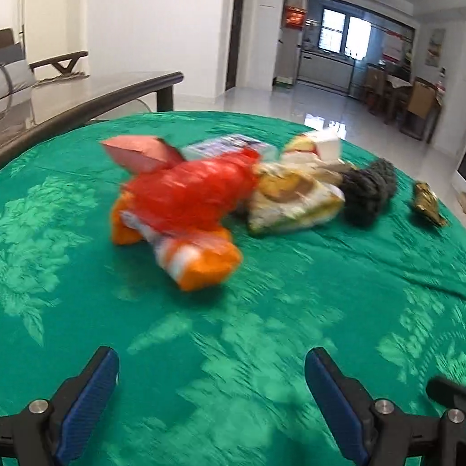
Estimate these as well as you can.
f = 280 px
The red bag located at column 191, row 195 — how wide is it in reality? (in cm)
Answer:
4.0cm or so.
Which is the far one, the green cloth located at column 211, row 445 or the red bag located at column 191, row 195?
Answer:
The red bag, it's more distant.
